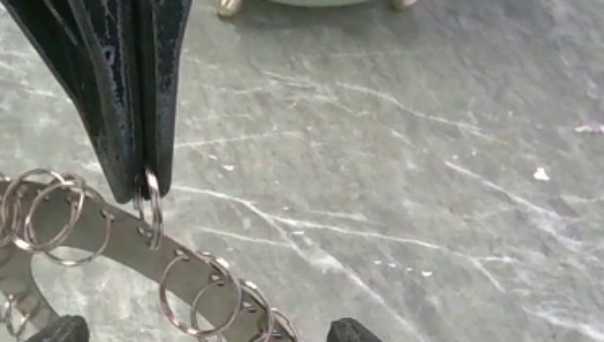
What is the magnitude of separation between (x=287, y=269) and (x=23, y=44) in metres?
0.272

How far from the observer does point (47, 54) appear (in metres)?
0.178

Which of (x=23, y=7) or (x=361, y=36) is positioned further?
(x=361, y=36)

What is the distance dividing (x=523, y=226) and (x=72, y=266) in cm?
29.2

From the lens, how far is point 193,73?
52.9cm

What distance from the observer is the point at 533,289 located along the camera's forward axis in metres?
0.442

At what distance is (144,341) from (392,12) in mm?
379

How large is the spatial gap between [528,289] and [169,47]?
345 mm

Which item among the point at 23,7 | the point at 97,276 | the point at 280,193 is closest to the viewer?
the point at 23,7

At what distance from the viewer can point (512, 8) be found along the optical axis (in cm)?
66.3

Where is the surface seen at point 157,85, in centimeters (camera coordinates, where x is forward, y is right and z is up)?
(16.0, -3.3, 1.9)

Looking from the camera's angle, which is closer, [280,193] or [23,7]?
[23,7]

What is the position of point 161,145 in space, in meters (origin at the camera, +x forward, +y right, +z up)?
(0.168, -0.034, 0.006)

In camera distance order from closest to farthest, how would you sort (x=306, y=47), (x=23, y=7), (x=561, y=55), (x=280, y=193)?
1. (x=23, y=7)
2. (x=280, y=193)
3. (x=306, y=47)
4. (x=561, y=55)

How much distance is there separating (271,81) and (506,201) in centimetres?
18.9

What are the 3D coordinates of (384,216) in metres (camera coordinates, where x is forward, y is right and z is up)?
(0.462, 0.052, -0.030)

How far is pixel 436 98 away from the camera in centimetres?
55.7

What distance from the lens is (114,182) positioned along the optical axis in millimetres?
175

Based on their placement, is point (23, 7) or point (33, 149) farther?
point (33, 149)

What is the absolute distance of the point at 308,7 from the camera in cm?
61.2

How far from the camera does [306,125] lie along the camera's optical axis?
510 mm

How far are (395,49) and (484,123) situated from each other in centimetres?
10.0

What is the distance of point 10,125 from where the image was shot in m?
0.461
